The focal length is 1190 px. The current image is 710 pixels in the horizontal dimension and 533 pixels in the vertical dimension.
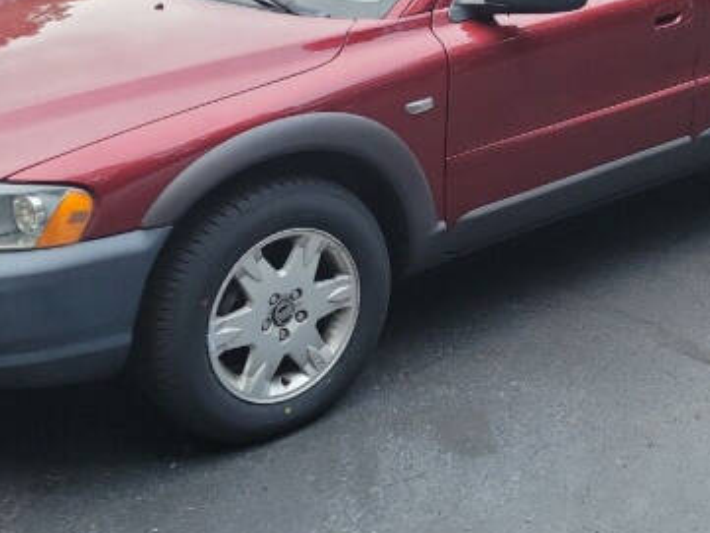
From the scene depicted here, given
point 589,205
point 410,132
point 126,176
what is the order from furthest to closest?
point 589,205 > point 410,132 > point 126,176

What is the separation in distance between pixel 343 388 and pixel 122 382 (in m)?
0.71

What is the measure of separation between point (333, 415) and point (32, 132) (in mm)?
1205

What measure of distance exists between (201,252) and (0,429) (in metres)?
0.89

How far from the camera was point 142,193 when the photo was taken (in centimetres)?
301

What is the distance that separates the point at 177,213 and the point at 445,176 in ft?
3.18

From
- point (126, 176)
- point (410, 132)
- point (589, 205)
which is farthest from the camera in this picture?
point (589, 205)

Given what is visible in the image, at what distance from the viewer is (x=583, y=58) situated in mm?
3954

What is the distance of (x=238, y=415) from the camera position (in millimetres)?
3337

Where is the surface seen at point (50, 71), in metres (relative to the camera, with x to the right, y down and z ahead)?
(-0.82, -0.53, 3.28)

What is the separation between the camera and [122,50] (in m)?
3.38

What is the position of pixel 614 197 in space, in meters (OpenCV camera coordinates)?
(0.95, -0.25, 4.31)

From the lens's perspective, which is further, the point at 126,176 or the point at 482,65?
the point at 482,65

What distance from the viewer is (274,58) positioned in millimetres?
3340

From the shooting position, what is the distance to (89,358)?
3052 millimetres

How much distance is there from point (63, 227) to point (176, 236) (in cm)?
32

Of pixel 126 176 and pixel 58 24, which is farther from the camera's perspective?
pixel 58 24

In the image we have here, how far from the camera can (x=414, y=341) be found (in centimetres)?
409

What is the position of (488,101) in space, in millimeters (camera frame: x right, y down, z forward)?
(421, -521, 3722)

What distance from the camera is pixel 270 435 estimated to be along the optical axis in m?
3.43

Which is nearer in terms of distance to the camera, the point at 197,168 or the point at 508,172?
the point at 197,168

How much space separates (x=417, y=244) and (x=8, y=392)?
1.31 metres

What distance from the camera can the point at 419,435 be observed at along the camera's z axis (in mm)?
3471
